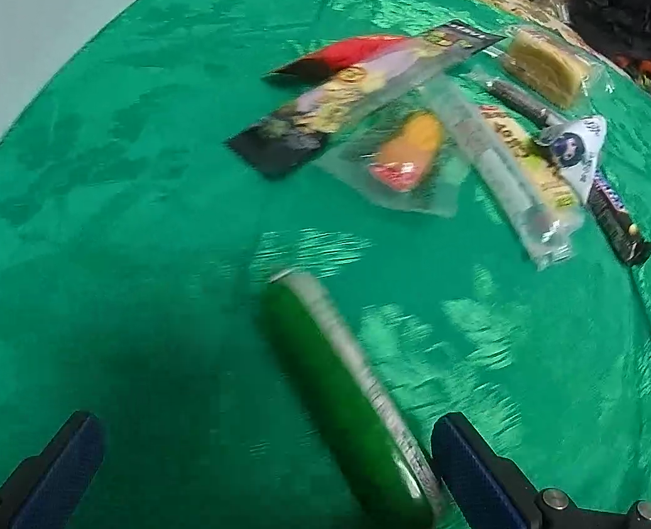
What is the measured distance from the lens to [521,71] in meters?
0.28

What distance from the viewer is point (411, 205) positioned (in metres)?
0.16

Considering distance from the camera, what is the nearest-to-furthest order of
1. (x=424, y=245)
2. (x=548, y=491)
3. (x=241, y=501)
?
(x=548, y=491) < (x=241, y=501) < (x=424, y=245)

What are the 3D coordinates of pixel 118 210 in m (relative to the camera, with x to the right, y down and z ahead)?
(-0.089, -0.025, 0.151)

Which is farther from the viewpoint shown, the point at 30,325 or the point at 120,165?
the point at 120,165

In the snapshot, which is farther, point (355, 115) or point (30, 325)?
point (355, 115)

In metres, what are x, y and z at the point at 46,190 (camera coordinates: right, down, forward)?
(-0.134, -0.040, 0.152)

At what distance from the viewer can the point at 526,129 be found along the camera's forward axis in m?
0.24

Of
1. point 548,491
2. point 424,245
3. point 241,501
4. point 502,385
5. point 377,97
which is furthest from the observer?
point 377,97

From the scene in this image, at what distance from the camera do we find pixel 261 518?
0.10 meters

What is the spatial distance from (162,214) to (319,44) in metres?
0.19

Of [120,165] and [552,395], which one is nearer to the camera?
[552,395]

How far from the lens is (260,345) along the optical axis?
12.9cm

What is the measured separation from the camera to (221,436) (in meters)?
0.11

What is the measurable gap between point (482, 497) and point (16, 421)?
5.84 inches

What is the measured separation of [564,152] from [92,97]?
282 mm

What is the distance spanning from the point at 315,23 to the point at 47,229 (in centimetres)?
26.0

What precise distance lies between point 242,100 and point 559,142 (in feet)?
0.60

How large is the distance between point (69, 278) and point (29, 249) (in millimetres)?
30

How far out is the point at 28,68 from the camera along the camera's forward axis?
6.94 inches

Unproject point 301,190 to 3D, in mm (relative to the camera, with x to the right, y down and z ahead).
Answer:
(-10, -33, 170)

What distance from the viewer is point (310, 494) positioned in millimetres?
105

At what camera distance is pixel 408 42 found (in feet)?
0.71
